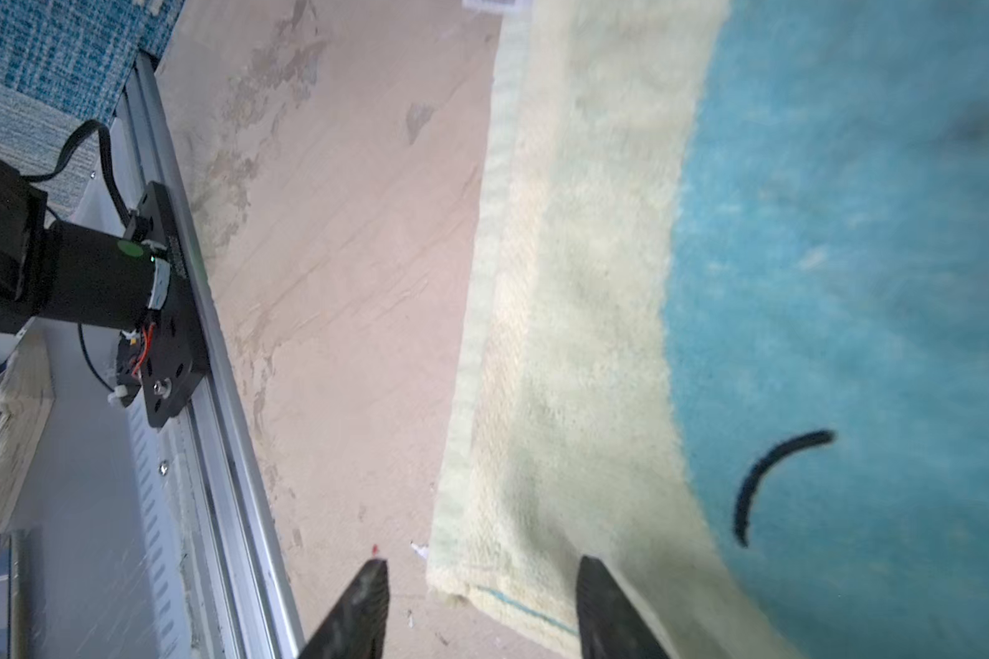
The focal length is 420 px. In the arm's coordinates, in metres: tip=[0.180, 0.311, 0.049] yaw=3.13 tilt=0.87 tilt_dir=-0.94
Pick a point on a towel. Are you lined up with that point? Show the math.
Towel: at (782, 254)
Spot straight below the gripper: (545, 554)
Offset right in the picture: about 0.064 m
Offset up in the picture: about 0.069 m
Picture right, in the arm's axes = (cos(yaw), sin(yaw)) = (cos(3.13), sin(3.13)) = (-1.000, 0.012)
Picture up, in the arm's axes = (-sin(yaw), cos(yaw)) = (-0.012, -1.000)
Move = offset right * picture right + offset up * picture up = 0.064 * (-1.000, 0.012) + 0.069 * (-0.012, -1.000) = (-0.065, -0.068) m
New position = tip + move = (0.180, 0.311) + (-0.065, -0.068) = (0.115, 0.243) m
Length of the move = sqrt((-0.065)^2 + (-0.068)^2) = 0.094 m
Lined up (within 0.02 m)? 0.094 >= 0.02, so no
